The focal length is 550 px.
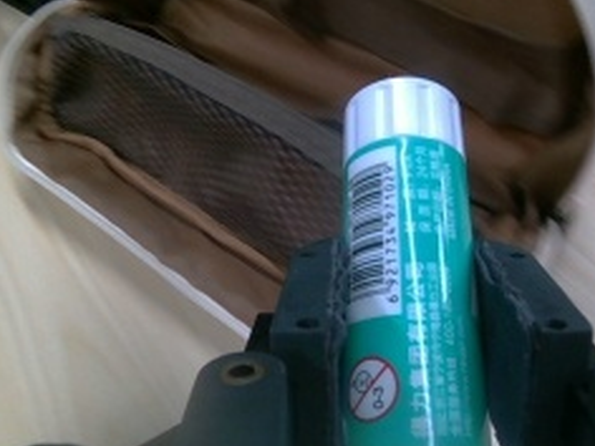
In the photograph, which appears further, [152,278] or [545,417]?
[152,278]

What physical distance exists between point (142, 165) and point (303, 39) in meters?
0.08

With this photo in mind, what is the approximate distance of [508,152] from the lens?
7.16 inches

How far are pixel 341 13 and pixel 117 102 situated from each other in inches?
3.55

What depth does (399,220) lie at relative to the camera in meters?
0.09

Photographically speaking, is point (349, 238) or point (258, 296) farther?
point (258, 296)

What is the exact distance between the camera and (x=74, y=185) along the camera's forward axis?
21.1 centimetres

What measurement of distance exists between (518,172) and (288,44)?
0.12 metres

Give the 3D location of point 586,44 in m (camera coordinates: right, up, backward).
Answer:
(0.073, 0.046, -0.134)

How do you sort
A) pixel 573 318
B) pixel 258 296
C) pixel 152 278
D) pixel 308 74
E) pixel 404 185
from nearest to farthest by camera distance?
1. pixel 573 318
2. pixel 404 185
3. pixel 258 296
4. pixel 152 278
5. pixel 308 74

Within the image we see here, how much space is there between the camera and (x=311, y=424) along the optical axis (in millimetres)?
74

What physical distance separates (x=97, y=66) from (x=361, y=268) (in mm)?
163

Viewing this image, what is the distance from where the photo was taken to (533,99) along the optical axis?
0.17 m

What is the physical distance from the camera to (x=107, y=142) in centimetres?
23.3

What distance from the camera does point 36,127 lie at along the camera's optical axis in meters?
0.24

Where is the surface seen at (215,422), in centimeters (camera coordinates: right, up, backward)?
(-0.9, -2.2, -6.0)

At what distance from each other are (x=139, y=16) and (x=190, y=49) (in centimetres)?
2.9

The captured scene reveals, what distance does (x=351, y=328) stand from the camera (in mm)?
89

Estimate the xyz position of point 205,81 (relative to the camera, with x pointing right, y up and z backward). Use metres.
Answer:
(-0.030, 0.046, -0.187)

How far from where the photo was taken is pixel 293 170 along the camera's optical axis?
17.1 cm

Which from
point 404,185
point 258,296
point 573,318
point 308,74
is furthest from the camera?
point 308,74

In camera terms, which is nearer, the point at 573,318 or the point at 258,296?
the point at 573,318
